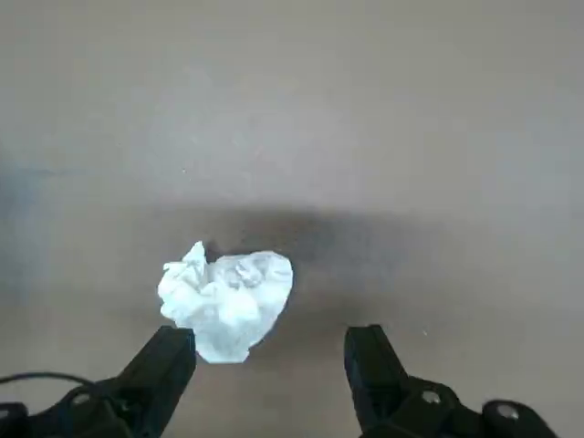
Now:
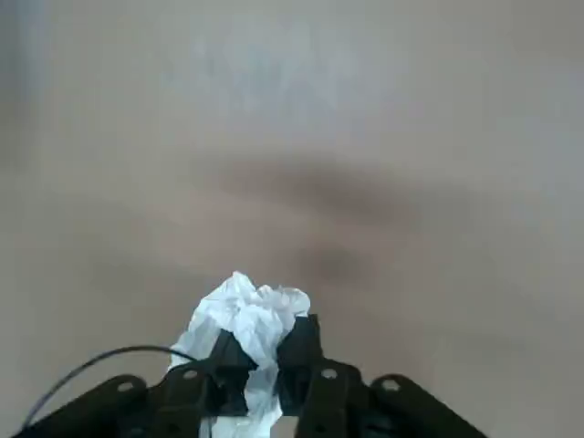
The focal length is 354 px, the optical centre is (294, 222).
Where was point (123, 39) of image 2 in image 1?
[142, 217]
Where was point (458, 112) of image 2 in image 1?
[538, 252]
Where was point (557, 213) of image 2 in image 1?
out of view
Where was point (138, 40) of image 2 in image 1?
[160, 216]
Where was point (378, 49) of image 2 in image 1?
[442, 197]
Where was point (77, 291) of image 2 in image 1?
out of view
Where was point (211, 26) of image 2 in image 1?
[249, 192]
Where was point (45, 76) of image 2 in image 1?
[41, 269]
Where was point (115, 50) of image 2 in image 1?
[132, 230]
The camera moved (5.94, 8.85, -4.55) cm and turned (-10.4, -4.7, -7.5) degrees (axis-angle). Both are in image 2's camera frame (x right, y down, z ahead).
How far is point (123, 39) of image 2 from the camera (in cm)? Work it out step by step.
In image 1: (142, 217)
Lens distortion: small
Without the rotation = (142, 217) rotated by (10.4, 4.7, 7.5) degrees = (178, 135)
Parallax in y = 135 - 39 = 96 px
Pixels from centre = 135 - 222 = -87 px
Depth = (focal length · move down - pixels from centre · move ahead) / parallax = (354 · 8.85 - (-87) · (-4.55)) / 96 = (3132.9 - 395.85) / 96 = 2737.05 / 96 = 28.5 cm
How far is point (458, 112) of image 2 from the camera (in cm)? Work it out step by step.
In image 1: (538, 252)
Lens distortion: small
Without the rotation = (538, 252) rotated by (10.4, 4.7, 7.5) degrees = (579, 223)
Parallax in x = 579 - 458 = 121 px
Pixels from centre = 579 - 294 = 285 px
Depth = (focal length · move right - pixels from centre · move ahead) / parallax = (354 · 5.94 - 285 · (-4.55)) / 121 = (2102.76 - (-1296.75)) / 121 = 3399.51 / 121 = 28.1 cm
